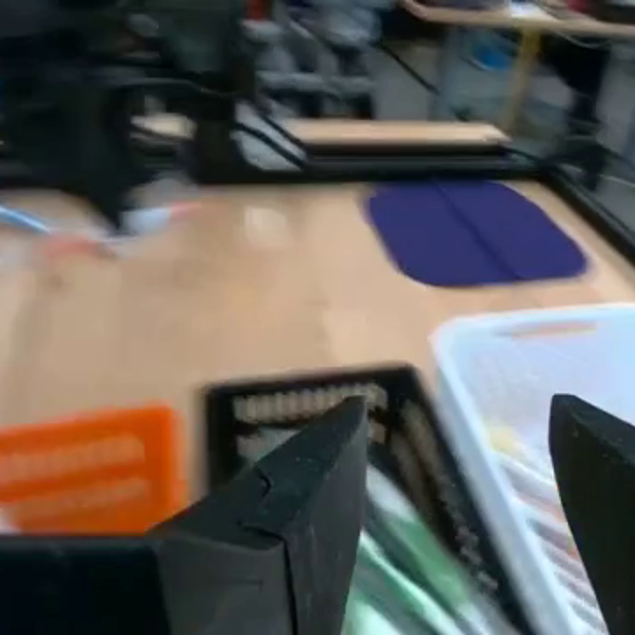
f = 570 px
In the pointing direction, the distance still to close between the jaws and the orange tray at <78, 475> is 11.7 cm.
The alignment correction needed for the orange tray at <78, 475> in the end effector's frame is 15.6 cm left and 9.9 cm down.
